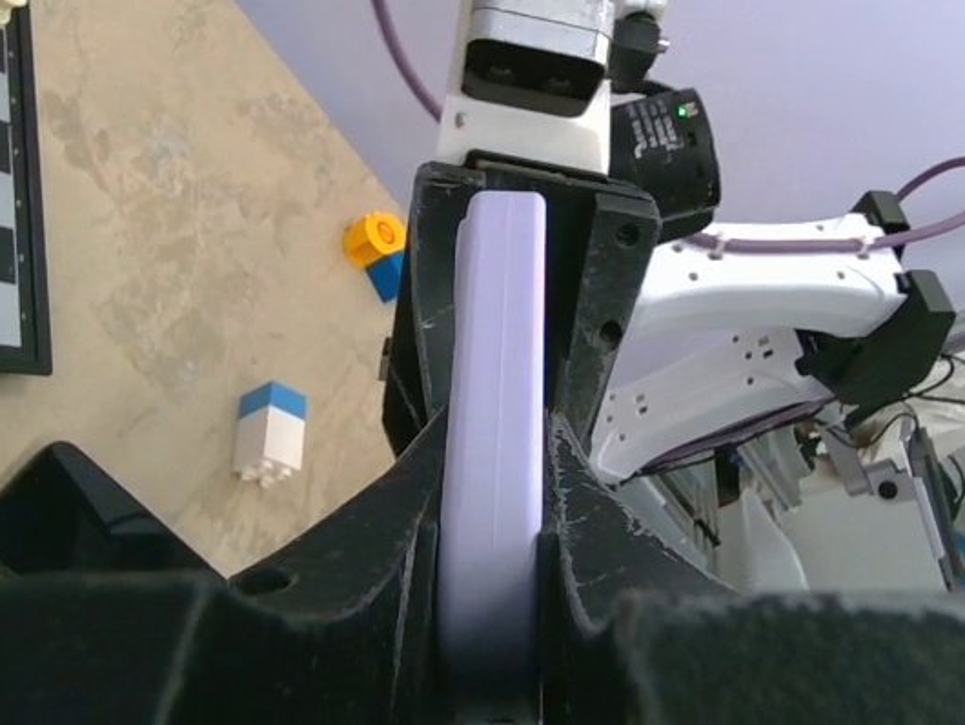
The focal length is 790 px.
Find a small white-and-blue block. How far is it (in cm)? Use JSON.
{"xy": [274, 407], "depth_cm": 52.4}
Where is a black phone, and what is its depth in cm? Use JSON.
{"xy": [64, 523], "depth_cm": 39.8}
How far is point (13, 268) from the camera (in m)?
0.42
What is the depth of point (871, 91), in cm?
76.8
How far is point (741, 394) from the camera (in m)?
0.56
